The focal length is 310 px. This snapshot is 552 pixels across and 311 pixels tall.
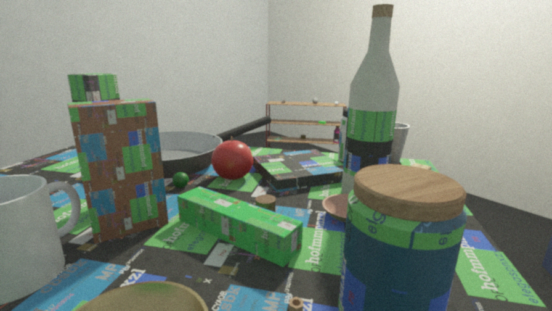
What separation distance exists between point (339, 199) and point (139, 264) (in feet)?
0.973

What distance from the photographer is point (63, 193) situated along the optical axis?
1.722 feet

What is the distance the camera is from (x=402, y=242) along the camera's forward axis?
0.210 meters

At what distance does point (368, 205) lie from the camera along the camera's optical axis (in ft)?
0.738

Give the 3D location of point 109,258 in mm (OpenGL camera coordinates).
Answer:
(-195, -120, -359)

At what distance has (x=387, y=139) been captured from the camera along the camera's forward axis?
48.2 centimetres

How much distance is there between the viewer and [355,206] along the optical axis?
0.778 ft

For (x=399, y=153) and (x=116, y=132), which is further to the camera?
(x=399, y=153)

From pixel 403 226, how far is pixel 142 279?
0.271 meters

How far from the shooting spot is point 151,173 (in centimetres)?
40.1

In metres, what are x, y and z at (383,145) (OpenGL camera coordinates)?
(0.169, 0.016, -0.482)

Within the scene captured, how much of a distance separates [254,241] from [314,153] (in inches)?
13.75

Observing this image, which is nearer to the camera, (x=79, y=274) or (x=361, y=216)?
(x=361, y=216)

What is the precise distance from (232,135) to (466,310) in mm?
585

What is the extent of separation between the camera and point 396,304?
225mm

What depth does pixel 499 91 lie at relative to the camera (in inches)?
92.03

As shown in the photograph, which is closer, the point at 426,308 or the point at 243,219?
the point at 426,308
